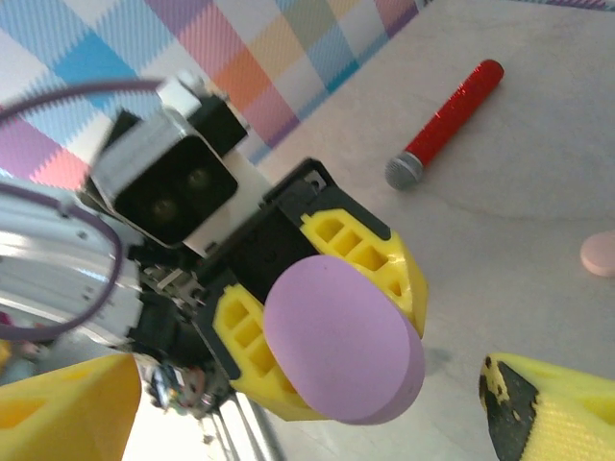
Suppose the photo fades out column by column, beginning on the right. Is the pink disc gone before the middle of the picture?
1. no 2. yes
2. yes
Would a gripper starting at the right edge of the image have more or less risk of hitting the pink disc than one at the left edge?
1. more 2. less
1. more
